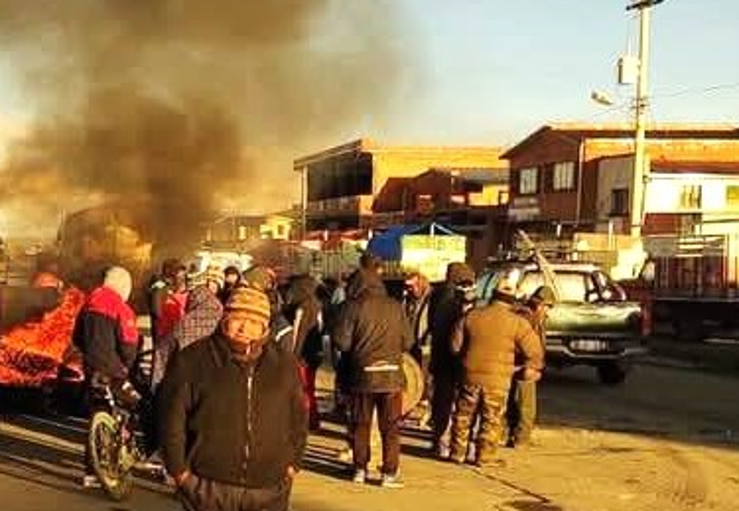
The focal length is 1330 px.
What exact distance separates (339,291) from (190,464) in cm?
1234

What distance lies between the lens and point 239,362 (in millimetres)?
5338

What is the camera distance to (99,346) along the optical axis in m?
9.09

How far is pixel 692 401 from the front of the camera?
1662cm

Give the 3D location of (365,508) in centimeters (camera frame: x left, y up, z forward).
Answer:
(3, -162, 872)

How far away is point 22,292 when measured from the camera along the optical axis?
1485 cm

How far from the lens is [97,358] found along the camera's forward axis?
29.7 ft

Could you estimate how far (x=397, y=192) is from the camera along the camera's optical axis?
7105cm

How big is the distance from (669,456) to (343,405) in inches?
126

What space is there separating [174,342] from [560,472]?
3.61 m

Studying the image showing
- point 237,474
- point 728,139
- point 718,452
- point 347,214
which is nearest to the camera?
point 237,474

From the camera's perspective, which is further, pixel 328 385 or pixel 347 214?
pixel 347 214

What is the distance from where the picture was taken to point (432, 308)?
456 inches

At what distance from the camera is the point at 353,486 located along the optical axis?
9.51 meters

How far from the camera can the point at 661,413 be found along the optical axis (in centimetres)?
1497

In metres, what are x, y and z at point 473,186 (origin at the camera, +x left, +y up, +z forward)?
(-5.24, 3.49, 67.65)

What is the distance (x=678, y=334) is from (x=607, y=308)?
1226cm

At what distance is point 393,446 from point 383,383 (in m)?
0.55

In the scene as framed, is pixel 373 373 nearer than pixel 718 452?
Yes

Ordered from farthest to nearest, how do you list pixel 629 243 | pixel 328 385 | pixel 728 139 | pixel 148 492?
1. pixel 728 139
2. pixel 629 243
3. pixel 328 385
4. pixel 148 492

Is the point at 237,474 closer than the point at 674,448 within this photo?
Yes

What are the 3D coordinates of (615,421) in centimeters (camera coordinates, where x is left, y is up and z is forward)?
(-250, -168, 1396)

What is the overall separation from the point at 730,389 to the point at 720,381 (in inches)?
54.4
